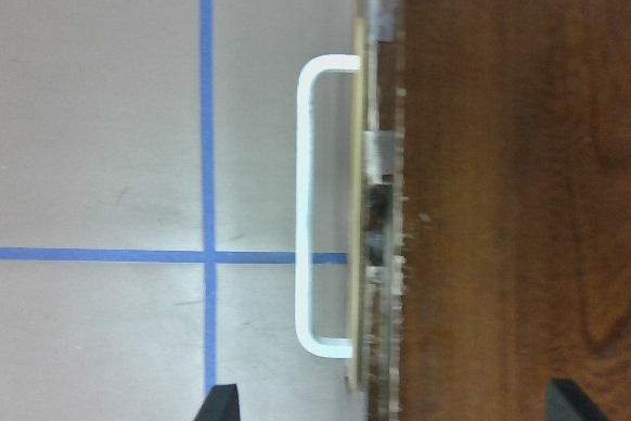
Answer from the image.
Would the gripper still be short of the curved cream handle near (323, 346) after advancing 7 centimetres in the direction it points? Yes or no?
Yes

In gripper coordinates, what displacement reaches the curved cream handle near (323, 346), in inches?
Left: 1.1 inches; down: 1.2 inches; forward: 4.7 inches

